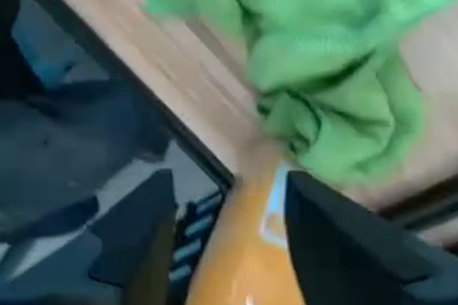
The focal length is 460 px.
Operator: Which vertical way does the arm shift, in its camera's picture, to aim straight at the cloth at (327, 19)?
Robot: up
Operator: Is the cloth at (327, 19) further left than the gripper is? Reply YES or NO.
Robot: NO
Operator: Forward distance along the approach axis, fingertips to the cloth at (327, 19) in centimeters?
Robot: ~17.5 cm
